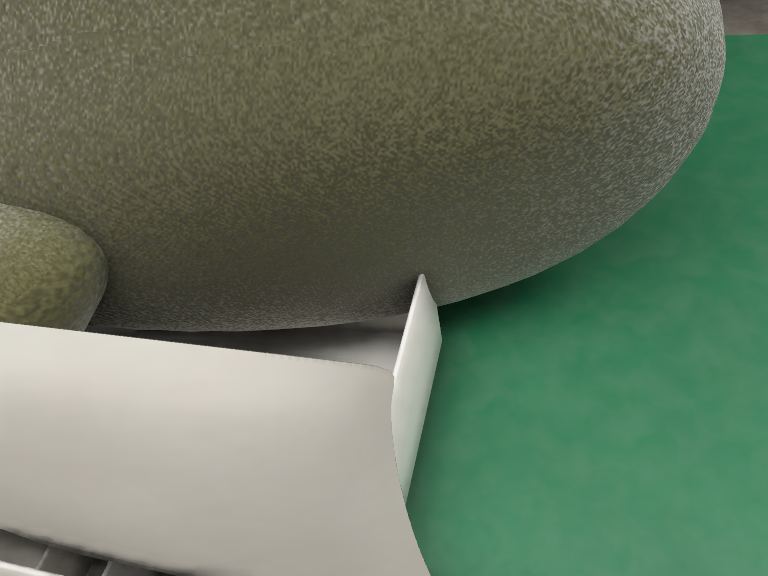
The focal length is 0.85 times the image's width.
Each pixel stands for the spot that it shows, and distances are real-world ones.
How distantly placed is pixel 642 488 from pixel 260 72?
1.986ft

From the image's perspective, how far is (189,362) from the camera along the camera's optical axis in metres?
0.36

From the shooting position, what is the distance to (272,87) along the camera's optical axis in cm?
61.0

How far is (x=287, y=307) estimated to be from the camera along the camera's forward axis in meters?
0.79

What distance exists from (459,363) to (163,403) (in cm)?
56.1

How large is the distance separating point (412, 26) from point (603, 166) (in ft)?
0.83

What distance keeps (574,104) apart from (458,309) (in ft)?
1.31

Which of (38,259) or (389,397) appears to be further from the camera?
(38,259)

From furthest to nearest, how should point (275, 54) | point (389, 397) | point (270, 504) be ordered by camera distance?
point (275, 54), point (270, 504), point (389, 397)

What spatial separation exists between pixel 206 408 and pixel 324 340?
0.57 m

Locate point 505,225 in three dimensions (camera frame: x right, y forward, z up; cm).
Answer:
(13.3, 72.4, 6.9)

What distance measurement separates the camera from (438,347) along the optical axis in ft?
2.93

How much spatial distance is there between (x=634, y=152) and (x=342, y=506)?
1.590ft

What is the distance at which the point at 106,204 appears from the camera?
0.67 meters

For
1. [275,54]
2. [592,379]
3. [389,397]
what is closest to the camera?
[389,397]

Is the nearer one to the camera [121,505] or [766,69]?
[121,505]

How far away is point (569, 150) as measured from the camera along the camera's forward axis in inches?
25.60

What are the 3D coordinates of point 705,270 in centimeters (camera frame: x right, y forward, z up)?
(45.3, 92.9, 2.5)

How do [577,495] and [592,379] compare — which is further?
[592,379]

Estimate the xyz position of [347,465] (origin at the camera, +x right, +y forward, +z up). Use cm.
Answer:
(-2.2, 39.9, -10.7)

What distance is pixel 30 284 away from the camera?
641 mm

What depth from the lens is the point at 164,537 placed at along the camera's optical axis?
50.9 centimetres

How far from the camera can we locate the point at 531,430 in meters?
0.81
